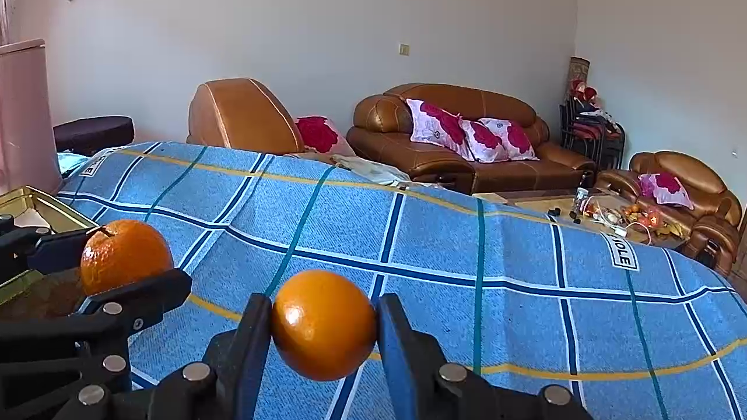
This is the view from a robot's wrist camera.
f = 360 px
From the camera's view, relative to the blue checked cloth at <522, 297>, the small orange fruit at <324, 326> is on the left.
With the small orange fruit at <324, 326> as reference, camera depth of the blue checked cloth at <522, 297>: farther.
